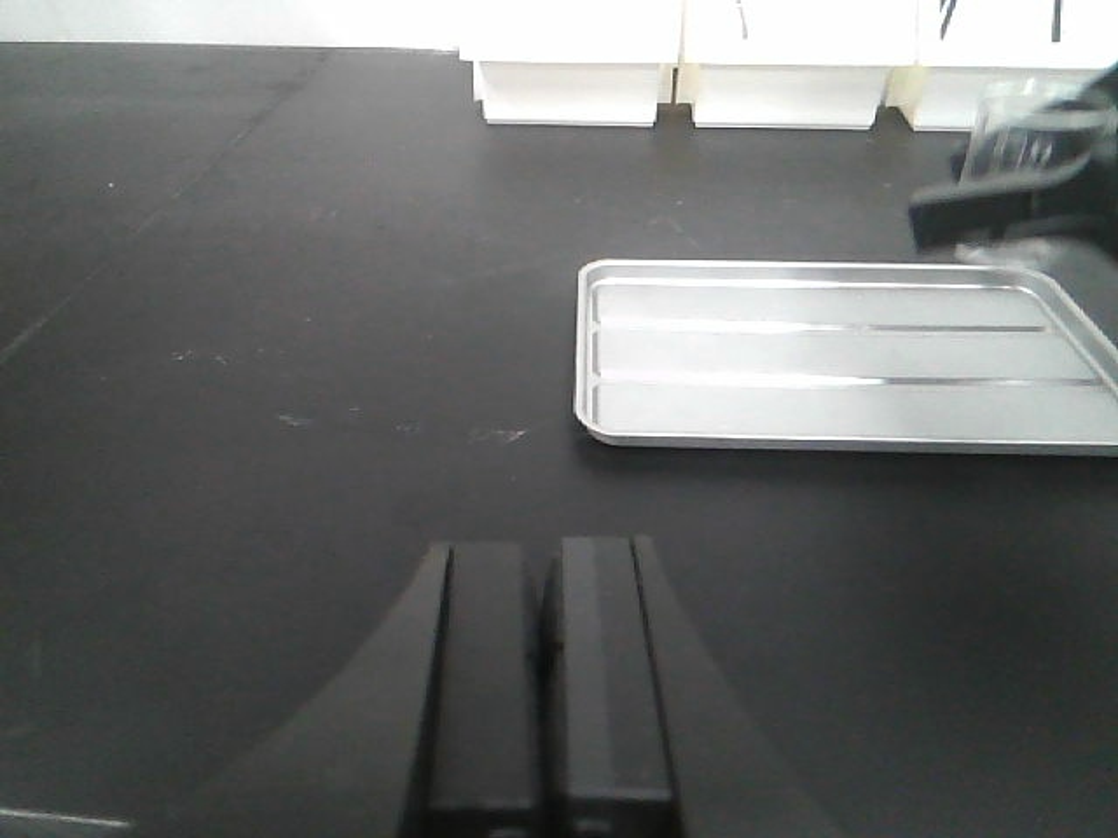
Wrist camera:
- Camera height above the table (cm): 22.5
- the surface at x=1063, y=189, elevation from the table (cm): 11.3
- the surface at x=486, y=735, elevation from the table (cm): 15.0
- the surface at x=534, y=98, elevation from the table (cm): 2.4
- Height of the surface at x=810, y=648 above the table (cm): 0.0
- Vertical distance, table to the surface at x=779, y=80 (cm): 4.2
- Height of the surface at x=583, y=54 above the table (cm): 6.1
